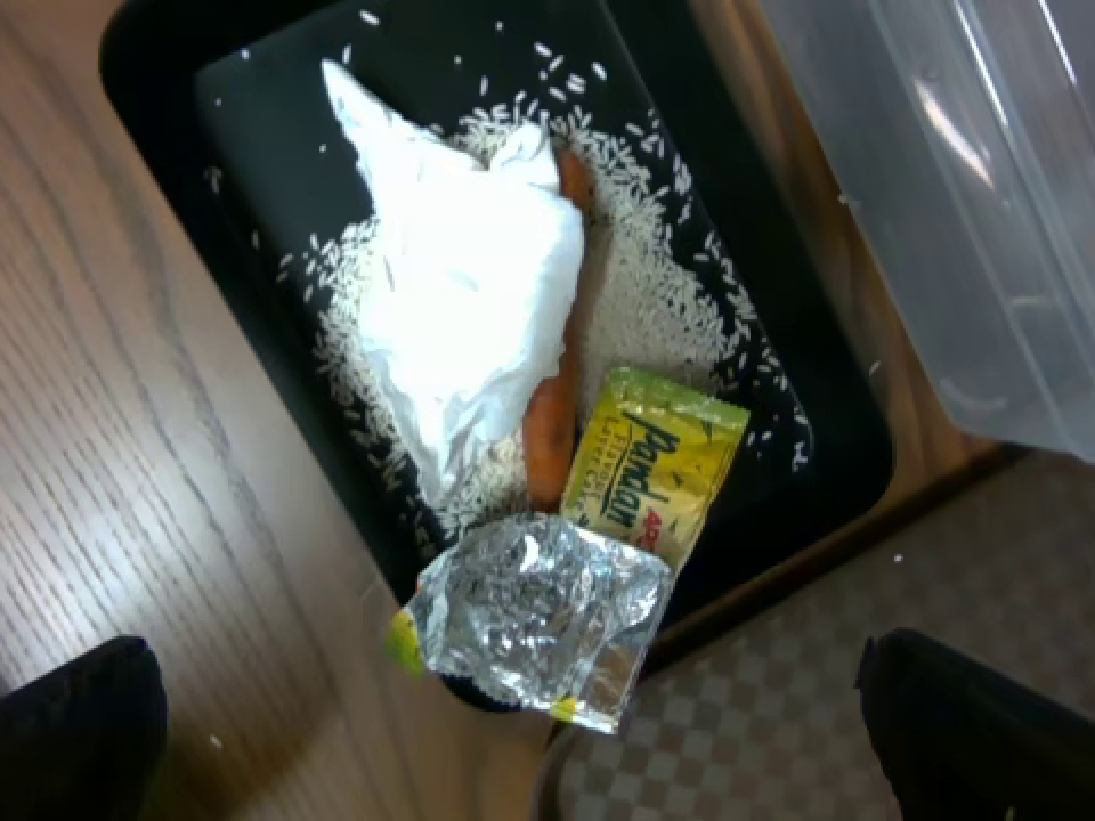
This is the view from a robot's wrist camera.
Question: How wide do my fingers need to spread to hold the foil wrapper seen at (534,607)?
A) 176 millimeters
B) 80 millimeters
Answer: B)

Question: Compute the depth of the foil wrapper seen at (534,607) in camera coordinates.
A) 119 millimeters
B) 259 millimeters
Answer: B)

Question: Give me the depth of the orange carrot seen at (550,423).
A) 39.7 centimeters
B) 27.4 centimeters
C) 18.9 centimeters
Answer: B)

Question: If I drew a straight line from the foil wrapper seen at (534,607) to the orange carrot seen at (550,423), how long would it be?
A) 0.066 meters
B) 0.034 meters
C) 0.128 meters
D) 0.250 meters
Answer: A)

